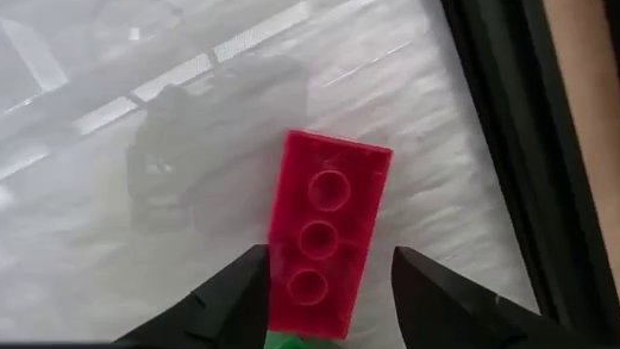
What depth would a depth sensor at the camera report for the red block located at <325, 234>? 12.7 cm
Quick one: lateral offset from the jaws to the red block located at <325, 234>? 0.2 cm to the left
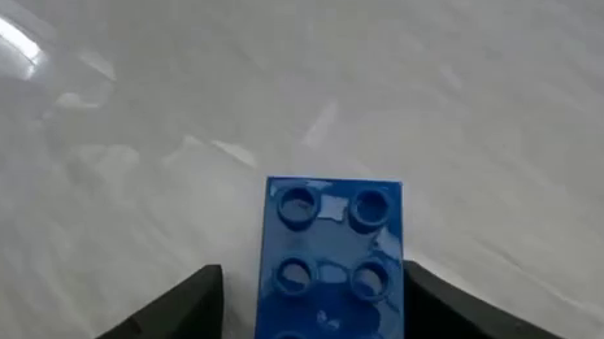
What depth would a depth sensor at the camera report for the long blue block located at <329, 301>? 8.6 cm
